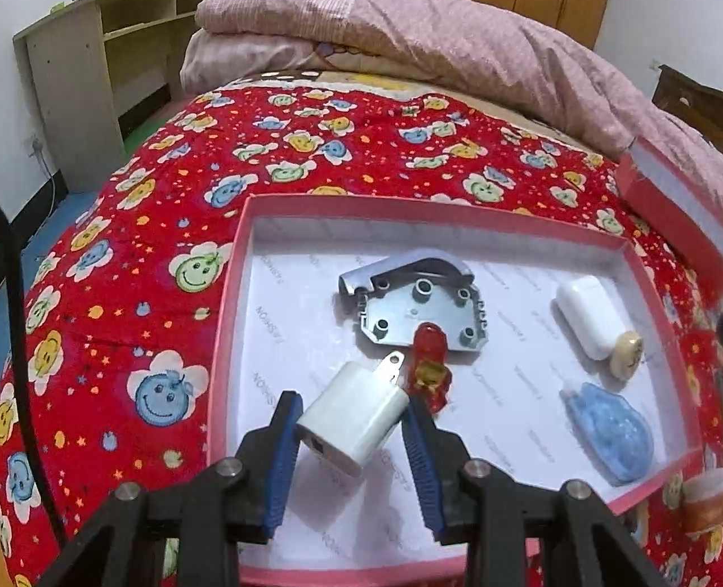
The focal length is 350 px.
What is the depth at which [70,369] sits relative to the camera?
5.03 inches

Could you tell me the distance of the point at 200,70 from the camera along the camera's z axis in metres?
0.517

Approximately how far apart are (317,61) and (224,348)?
60.2 cm

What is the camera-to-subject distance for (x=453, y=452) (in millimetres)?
84

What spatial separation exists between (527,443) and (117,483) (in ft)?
0.643

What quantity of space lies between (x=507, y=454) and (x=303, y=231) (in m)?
0.158

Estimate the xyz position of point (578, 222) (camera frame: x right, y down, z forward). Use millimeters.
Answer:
(202, -69, 271)

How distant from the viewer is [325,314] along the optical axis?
171 mm

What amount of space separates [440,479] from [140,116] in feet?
6.690

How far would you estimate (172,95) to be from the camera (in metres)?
1.604

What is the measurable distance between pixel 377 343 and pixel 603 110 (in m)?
0.732

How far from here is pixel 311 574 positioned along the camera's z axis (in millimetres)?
86

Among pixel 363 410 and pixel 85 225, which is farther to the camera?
pixel 85 225

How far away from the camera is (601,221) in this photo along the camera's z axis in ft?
0.941

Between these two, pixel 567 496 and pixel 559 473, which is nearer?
pixel 567 496

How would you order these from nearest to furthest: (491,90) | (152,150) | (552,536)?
1. (552,536)
2. (152,150)
3. (491,90)

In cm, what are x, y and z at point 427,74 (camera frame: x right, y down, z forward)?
(12.5, -41.0, 54.3)

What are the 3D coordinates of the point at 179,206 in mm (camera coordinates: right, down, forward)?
(-126, -63, 212)

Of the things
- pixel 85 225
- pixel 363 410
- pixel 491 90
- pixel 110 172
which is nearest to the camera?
pixel 363 410

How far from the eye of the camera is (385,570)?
0.297ft

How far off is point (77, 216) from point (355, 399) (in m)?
1.338

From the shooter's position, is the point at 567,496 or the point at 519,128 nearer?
the point at 567,496

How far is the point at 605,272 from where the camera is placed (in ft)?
0.748
